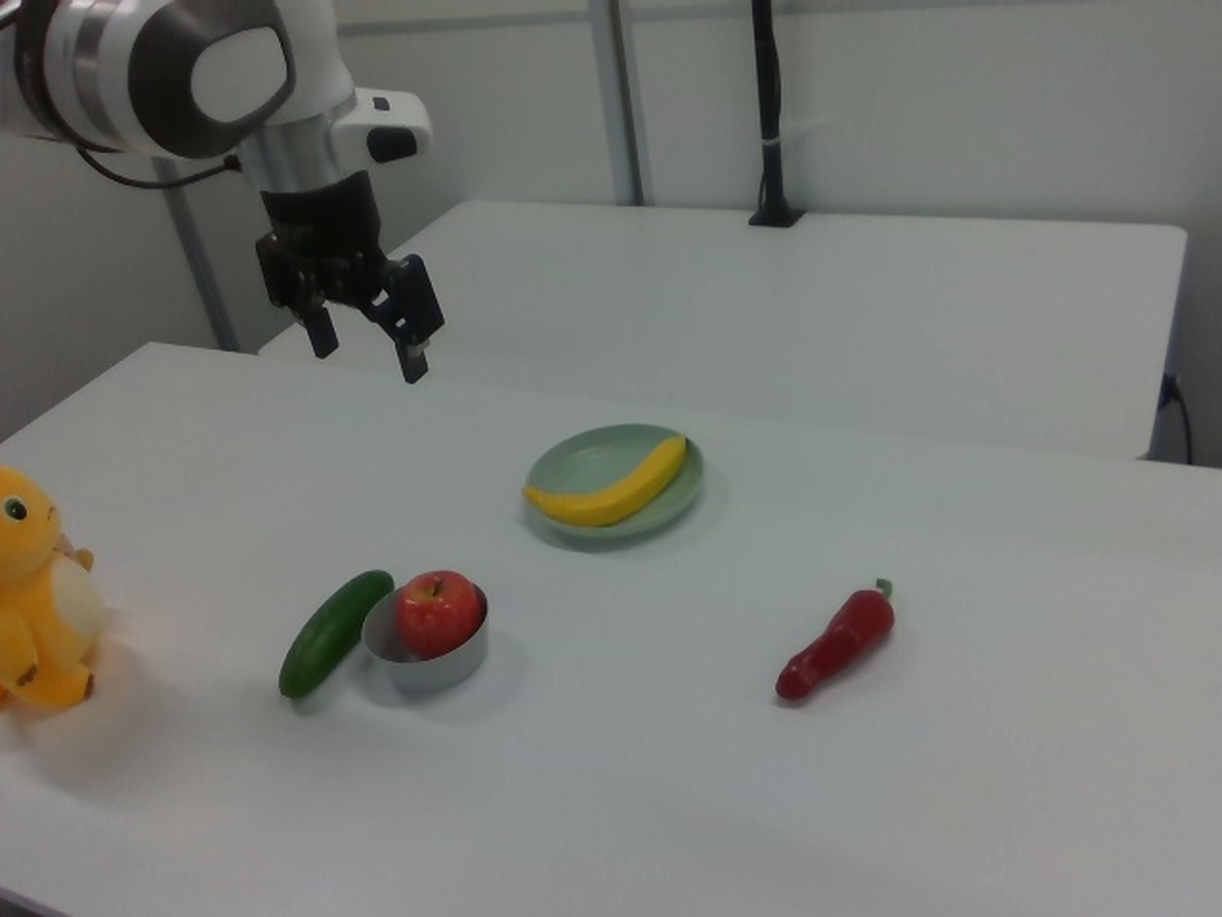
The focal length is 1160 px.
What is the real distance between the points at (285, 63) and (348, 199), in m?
0.117
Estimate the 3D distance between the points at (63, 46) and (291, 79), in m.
0.126
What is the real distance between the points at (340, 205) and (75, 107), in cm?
17.8
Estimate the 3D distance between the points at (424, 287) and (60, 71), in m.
0.270
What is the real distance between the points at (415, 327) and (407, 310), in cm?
1.4
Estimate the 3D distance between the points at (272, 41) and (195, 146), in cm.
7.8
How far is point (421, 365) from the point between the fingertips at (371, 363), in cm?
5.8
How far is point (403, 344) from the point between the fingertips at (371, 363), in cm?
6.1
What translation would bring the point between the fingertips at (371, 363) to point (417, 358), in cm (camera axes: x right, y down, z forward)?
4.3, -0.1, -4.3
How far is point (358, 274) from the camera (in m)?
0.836
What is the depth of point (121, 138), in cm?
67.4
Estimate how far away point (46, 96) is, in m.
0.677
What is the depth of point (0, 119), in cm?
68.6
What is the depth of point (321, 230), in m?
0.799
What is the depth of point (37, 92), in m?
0.679
